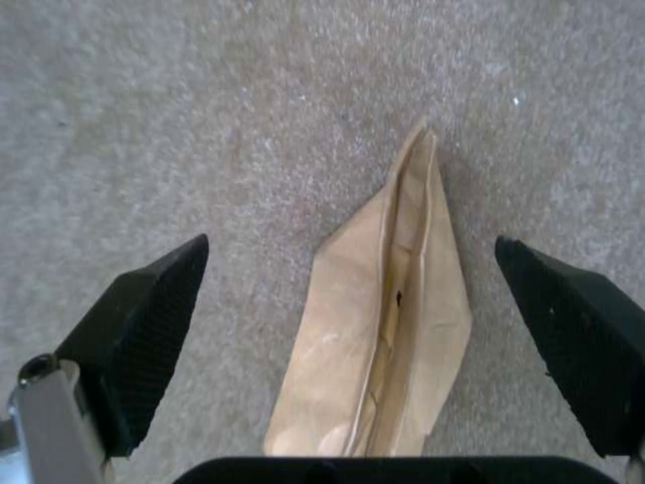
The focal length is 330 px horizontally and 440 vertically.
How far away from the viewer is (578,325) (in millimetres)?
83

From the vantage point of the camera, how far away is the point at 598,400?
0.078 meters

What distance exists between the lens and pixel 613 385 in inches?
2.90

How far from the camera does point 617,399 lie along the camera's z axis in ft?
0.239

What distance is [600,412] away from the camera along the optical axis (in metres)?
0.077
